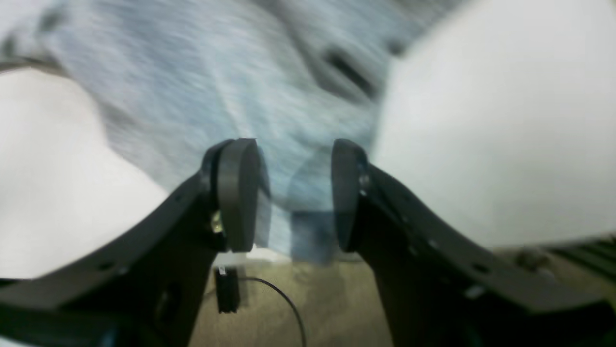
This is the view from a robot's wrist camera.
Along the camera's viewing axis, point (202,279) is 3 in out.
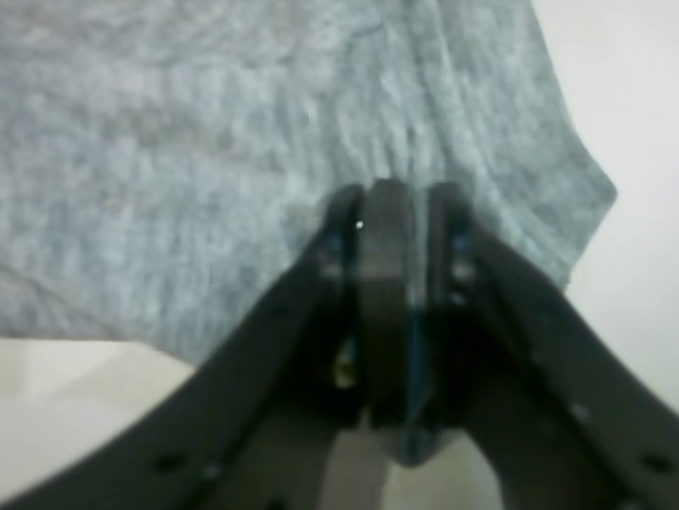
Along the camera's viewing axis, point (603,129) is 5 in out.
